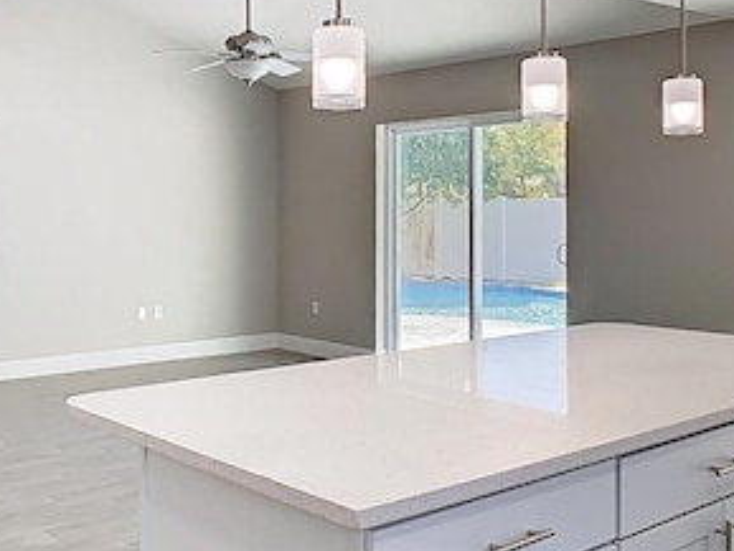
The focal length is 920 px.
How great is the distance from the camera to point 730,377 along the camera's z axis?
8.02ft

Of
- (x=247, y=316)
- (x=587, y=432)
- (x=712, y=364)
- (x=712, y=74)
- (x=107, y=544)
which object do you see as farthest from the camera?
(x=247, y=316)

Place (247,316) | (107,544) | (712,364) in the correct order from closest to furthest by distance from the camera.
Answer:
(712,364)
(107,544)
(247,316)

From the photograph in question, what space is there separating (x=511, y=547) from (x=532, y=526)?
0.07 metres

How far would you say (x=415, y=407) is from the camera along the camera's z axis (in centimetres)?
203

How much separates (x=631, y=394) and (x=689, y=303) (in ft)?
13.3

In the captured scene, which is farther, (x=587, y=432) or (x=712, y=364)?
(x=712, y=364)

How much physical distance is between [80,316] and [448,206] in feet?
10.2

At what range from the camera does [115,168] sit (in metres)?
7.49

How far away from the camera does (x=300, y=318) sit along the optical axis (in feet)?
28.2

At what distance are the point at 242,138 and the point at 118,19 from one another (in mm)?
1604

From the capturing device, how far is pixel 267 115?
28.0 ft

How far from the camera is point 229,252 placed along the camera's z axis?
27.5 ft

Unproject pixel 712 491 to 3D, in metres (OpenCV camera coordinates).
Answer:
(0.73, 0.46, 2.09)

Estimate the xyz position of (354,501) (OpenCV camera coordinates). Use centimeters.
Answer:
(-2, 33, 137)

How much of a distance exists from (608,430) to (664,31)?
15.6ft

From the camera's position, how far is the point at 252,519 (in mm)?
1594

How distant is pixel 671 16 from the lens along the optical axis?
5781 millimetres

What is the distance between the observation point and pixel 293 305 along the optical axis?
8.67 m

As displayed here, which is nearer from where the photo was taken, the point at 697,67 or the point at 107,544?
the point at 107,544

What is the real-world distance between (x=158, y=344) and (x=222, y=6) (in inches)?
117

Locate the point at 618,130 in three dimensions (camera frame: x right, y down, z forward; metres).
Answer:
(1.64, -0.97, 6.28)

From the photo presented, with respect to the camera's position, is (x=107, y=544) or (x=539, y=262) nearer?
(x=107, y=544)
